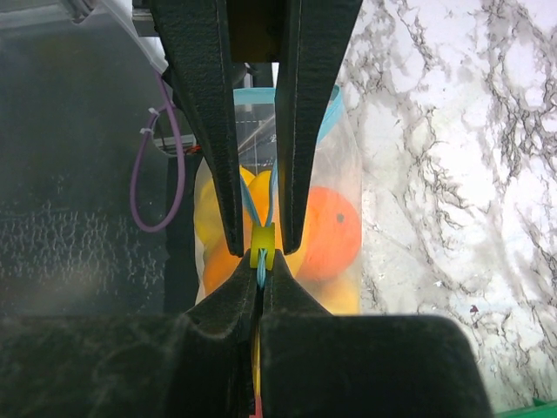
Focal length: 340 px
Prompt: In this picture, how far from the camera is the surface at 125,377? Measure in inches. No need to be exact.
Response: Roughly 1 inch.

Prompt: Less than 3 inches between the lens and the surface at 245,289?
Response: No.

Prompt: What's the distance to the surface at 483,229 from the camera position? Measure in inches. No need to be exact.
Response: Roughly 16 inches.

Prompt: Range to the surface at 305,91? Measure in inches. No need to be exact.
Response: Roughly 4 inches.

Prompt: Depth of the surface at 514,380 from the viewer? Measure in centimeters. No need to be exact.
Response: Roughly 36 centimeters.

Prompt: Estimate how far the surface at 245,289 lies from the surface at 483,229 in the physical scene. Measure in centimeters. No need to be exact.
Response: Roughly 40 centimeters.

